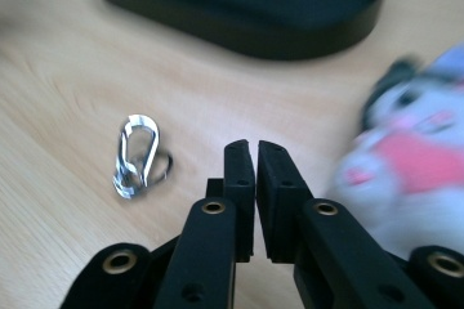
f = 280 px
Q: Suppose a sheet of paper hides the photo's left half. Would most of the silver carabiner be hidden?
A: yes
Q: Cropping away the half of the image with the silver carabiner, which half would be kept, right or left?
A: right
